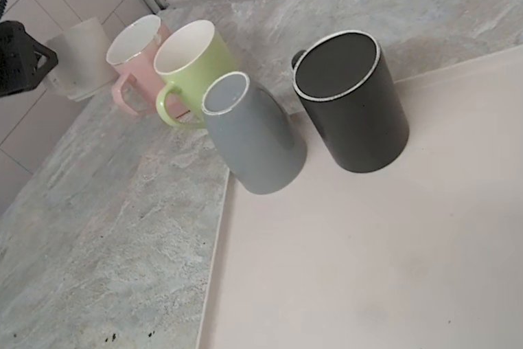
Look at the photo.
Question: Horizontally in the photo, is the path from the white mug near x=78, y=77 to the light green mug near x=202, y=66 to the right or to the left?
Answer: right

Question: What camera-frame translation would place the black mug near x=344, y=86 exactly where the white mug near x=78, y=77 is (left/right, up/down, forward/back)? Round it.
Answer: 0.30 metres left, then 0.03 metres up, then 0.20 metres forward

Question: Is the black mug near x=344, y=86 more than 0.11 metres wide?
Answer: no

